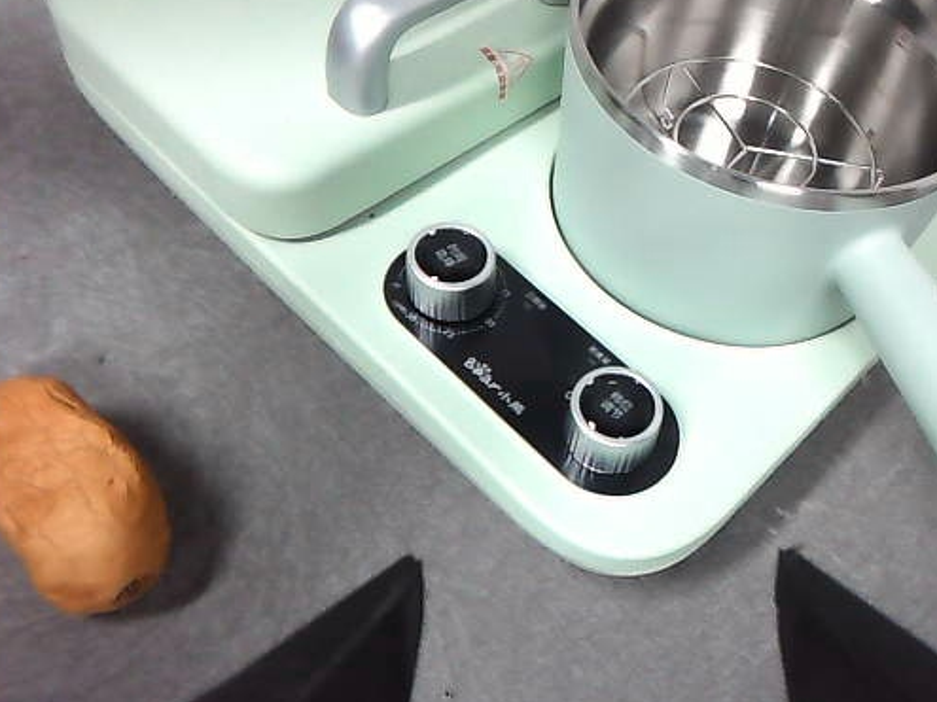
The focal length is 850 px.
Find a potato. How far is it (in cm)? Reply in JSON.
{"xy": [72, 494], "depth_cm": 28.1}
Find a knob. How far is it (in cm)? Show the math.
Position in the image: (451, 258)
Opposite edges: (450, 224), (450, 320)
Apparent span = 320 − 224 = 96 px
Real span ≈ 3.7 cm
Distance = focal length × real span ÷ apparent span = 850 × 3.7 ÷ 96 = 32.8 cm
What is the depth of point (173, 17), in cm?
34.5
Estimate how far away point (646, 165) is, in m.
0.28
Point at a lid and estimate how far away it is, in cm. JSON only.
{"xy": [194, 29], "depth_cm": 34.3}
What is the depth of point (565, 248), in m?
0.35
